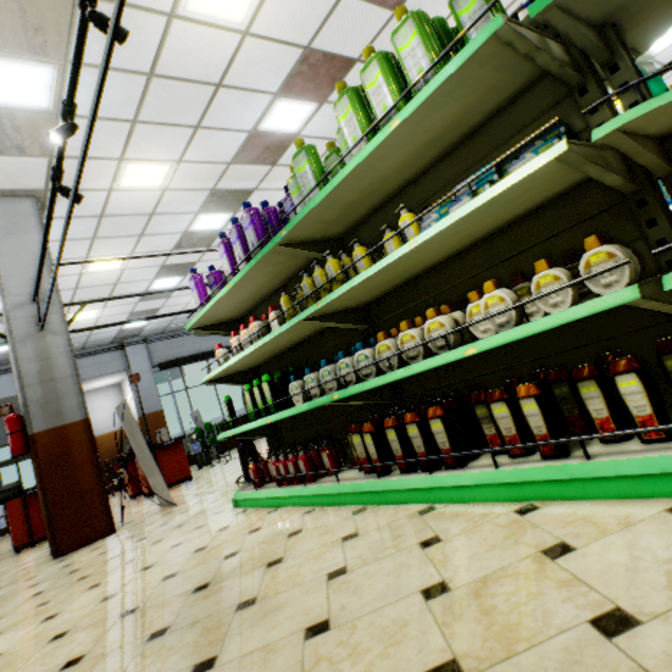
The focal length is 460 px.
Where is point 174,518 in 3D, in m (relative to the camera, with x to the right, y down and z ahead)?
(-1.89, 2.11, 5.75)

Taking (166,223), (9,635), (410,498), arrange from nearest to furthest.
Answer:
(410,498) → (9,635) → (166,223)

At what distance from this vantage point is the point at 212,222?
32.3 ft

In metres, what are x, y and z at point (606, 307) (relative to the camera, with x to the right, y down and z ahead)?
(1.00, -0.11, 1.66)

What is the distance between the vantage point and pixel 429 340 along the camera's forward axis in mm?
2417

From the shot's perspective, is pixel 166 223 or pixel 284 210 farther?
pixel 166 223

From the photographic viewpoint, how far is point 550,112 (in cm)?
221

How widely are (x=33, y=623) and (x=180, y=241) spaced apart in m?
8.13

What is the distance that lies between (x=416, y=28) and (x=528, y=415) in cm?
193

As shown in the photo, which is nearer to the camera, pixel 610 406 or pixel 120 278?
pixel 610 406

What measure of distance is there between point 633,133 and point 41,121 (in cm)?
638

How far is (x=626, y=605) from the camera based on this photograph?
1236mm

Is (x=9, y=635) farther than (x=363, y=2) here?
No

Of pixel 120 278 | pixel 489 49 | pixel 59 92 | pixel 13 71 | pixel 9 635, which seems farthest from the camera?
pixel 120 278

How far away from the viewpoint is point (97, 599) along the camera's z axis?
3365mm

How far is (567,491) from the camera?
6.51ft

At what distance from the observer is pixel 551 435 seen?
2.06 metres

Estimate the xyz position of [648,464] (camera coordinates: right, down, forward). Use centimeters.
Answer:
(114, 46, 170)

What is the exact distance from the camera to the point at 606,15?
1.84 metres

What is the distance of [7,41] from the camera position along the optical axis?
434 cm

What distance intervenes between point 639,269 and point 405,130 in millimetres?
1281

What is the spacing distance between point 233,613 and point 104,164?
21.7ft

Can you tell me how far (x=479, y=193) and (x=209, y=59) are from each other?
484cm
